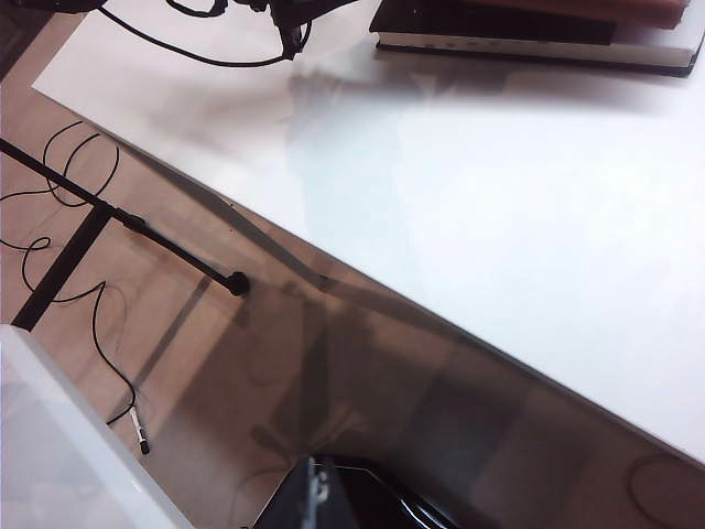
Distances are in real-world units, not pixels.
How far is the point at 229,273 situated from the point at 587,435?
0.944 meters

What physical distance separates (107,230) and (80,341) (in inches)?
14.41

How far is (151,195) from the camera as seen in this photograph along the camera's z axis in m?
1.620

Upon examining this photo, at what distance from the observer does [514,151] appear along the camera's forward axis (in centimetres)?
36.2

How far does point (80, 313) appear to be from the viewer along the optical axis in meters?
1.547

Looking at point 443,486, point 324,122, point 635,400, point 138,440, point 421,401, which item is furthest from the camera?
point 138,440

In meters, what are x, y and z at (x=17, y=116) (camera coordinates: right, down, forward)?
(-1.467, -0.630, 2.153)

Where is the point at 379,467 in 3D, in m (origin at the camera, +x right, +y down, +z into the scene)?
(0.042, 0.414, 1.017)

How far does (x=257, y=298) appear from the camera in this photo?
4.305ft

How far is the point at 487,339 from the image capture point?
12.67 inches

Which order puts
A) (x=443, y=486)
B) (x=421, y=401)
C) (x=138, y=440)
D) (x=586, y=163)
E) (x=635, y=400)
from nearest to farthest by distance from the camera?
(x=635, y=400) → (x=586, y=163) → (x=443, y=486) → (x=421, y=401) → (x=138, y=440)

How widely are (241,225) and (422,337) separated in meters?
0.460

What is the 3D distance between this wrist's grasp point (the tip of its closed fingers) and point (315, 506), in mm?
11

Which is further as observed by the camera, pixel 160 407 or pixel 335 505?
pixel 160 407

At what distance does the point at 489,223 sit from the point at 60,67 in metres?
0.617

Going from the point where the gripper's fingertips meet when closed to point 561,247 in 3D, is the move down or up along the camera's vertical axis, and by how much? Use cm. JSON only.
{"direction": "up", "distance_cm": 4.7}

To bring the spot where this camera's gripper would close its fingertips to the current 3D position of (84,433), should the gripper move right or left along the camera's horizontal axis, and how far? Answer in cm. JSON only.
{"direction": "left", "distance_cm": 22.7}

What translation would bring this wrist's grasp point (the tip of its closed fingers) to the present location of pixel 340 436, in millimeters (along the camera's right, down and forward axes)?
(-30, 343, 1002)

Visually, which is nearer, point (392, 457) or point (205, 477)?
point (392, 457)

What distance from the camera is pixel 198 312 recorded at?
1.371 metres

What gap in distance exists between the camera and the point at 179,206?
5.091ft

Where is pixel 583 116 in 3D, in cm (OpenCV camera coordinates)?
(15.7, -10.3, 35.2)

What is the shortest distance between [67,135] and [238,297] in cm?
117.1

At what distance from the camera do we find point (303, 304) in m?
1.252

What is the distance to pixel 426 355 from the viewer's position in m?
1.088

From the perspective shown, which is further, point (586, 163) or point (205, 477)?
point (205, 477)

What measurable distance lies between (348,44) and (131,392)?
1210 mm
